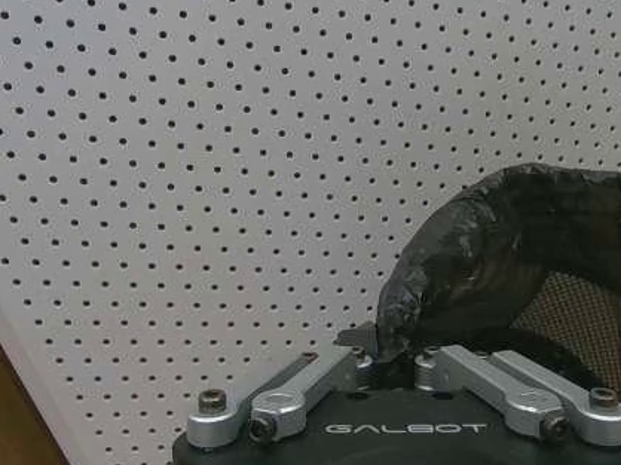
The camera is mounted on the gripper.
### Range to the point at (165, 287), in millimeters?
427mm, roughly.

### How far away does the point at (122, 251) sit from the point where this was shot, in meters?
Depth: 0.416m.

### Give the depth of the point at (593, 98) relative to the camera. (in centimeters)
44.4cm from the camera.

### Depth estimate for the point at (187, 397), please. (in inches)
Maybe 17.8in.

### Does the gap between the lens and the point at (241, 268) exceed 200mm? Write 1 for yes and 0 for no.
1

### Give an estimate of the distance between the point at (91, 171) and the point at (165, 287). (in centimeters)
Estimated: 9.5cm.

